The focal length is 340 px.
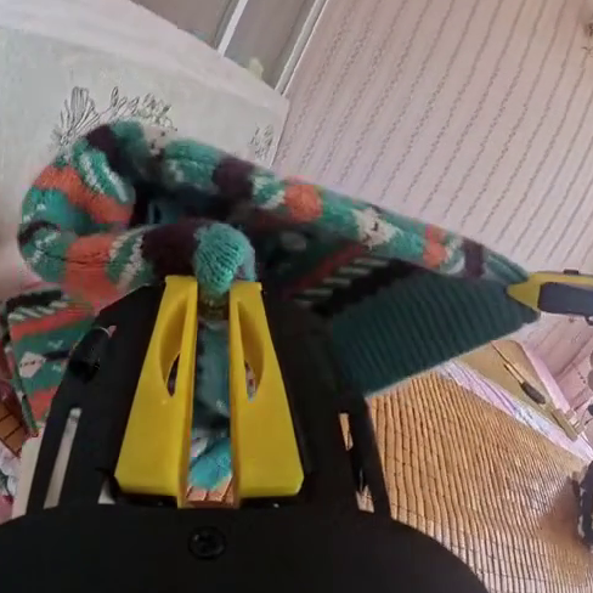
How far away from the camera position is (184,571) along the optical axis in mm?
42

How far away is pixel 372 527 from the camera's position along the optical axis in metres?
0.054

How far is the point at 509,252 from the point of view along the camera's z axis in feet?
7.194

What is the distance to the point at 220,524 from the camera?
0.165 ft

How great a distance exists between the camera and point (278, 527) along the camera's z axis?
0.052 meters

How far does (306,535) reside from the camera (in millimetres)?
51

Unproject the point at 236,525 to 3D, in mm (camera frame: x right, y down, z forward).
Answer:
(-8, 39, 50)

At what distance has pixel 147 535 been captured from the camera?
0.045m

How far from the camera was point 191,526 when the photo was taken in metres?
0.049

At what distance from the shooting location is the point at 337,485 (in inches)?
2.58

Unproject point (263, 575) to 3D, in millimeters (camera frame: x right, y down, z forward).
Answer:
(-3, 44, 45)
